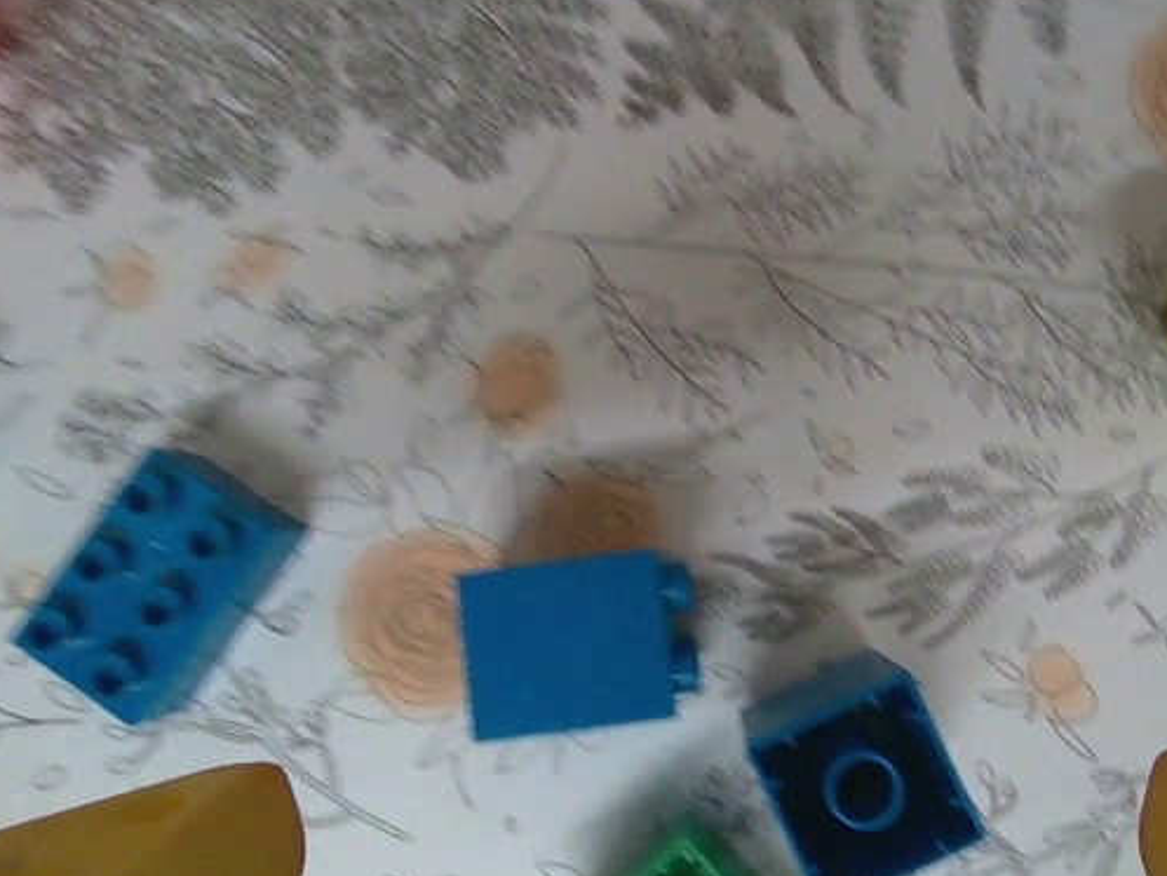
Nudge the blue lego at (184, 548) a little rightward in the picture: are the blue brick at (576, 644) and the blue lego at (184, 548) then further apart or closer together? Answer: closer together
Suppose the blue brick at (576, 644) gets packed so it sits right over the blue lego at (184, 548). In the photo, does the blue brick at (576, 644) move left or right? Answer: left
